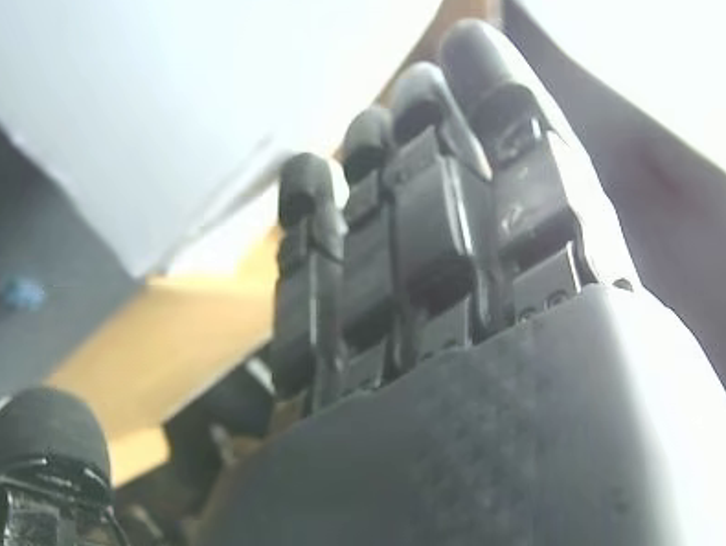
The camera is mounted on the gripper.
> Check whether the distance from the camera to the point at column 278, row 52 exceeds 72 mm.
yes
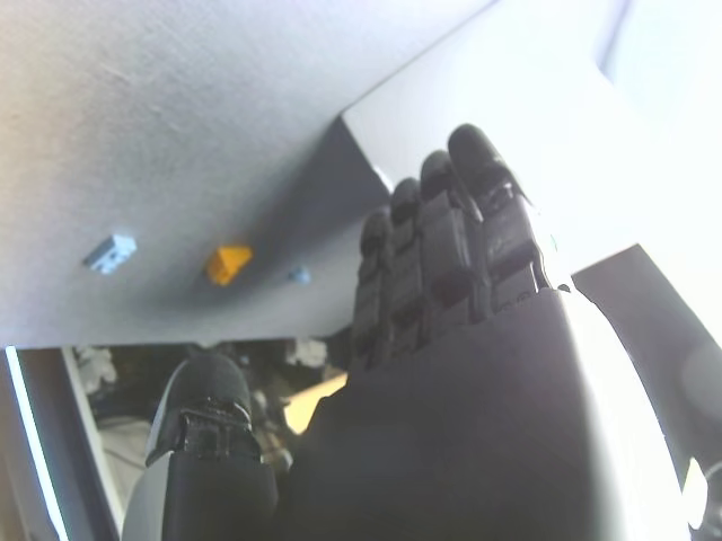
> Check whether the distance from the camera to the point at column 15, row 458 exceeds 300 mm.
yes
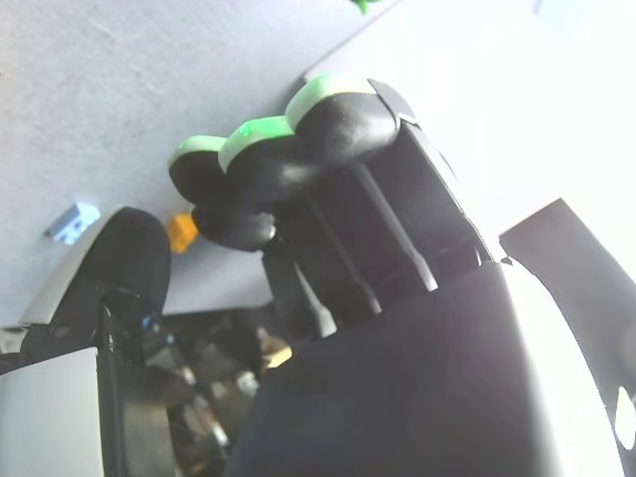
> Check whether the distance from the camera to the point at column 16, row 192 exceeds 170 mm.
yes
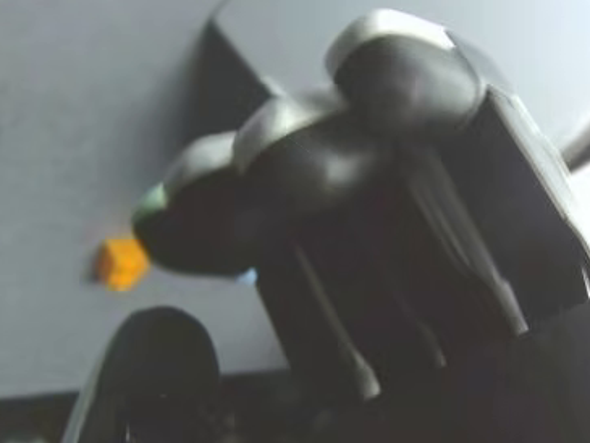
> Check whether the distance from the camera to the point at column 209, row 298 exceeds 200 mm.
yes
